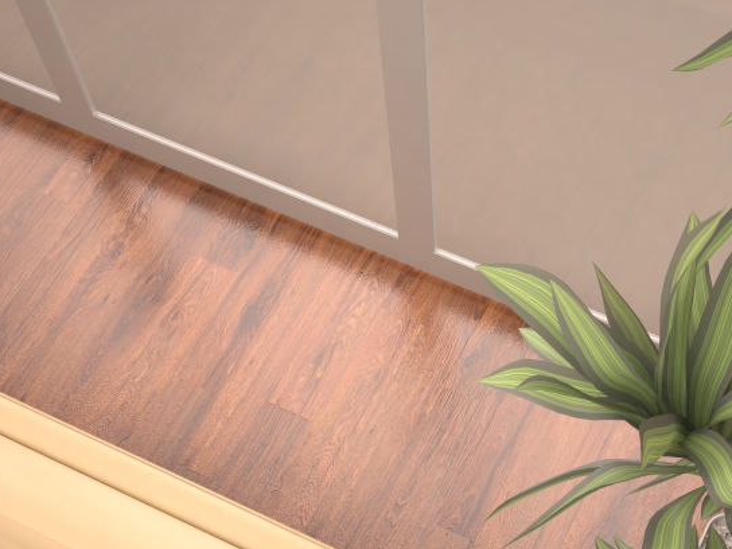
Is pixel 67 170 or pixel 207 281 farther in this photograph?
pixel 67 170

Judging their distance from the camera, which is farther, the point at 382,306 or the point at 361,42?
the point at 382,306

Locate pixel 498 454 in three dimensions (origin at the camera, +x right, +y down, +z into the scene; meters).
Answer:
(0.32, 0.43, 2.83)

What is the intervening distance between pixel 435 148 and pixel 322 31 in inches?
13.6

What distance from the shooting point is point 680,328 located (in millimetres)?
1390

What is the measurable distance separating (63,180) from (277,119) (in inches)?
30.9

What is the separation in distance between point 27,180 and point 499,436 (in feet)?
4.91

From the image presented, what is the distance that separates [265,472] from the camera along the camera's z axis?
285 centimetres

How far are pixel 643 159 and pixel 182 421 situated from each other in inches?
51.0

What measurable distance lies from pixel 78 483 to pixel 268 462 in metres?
0.93

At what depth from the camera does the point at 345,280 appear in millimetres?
3140

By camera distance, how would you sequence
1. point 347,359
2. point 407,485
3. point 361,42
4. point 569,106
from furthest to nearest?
point 347,359 > point 407,485 > point 361,42 > point 569,106

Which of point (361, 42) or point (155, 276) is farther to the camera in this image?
point (155, 276)

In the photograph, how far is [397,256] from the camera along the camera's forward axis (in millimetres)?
3118

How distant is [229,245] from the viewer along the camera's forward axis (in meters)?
3.23

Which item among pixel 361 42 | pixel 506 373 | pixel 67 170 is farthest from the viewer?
pixel 67 170

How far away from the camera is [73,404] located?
9.83 ft

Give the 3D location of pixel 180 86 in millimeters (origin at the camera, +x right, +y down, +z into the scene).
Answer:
(-442, -443, 3020)

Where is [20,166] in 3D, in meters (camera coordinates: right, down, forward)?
(-0.94, -0.29, 3.43)

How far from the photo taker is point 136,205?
131 inches

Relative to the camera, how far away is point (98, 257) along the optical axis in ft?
10.6

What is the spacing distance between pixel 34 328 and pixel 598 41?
1.67m

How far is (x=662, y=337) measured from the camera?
1305mm
